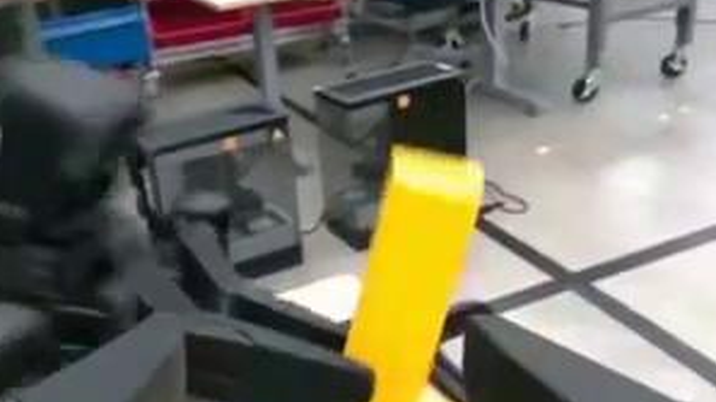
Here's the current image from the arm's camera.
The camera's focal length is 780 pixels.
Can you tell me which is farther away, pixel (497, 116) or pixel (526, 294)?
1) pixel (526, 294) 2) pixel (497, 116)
2)

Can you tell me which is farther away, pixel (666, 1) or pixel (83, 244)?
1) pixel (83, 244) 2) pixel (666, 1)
2)

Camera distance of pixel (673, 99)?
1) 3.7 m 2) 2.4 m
1)

